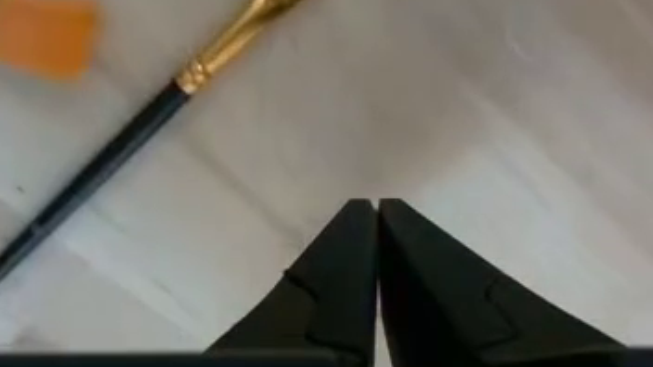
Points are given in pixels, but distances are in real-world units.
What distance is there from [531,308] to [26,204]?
0.112 meters

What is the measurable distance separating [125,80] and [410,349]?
2.80 inches

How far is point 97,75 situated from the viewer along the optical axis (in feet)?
0.372

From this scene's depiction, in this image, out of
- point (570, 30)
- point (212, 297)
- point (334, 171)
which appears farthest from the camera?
point (212, 297)

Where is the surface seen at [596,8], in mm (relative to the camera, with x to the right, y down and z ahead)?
(44, -28, 94)

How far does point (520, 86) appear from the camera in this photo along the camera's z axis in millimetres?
104

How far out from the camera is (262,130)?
116 millimetres

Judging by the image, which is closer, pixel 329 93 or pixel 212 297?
pixel 329 93

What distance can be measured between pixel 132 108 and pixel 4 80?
0.085ft

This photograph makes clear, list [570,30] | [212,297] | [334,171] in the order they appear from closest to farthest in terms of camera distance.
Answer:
1. [570,30]
2. [334,171]
3. [212,297]

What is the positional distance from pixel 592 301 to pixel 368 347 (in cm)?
8.5

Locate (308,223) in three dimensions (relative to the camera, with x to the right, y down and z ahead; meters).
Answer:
(-0.004, 0.008, 0.127)

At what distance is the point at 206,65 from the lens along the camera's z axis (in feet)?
0.357

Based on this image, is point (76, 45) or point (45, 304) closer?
point (76, 45)

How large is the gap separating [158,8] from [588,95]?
0.252ft

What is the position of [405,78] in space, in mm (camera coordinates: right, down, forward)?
(14, -19, 106)

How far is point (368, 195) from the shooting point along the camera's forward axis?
0.121 meters

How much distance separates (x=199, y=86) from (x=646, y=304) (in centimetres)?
10.2

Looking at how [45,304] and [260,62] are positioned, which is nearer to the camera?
[260,62]

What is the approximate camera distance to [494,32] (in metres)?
0.099

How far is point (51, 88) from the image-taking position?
11.6 centimetres

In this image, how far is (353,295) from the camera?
7.1cm

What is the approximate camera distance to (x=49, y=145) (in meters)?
0.124
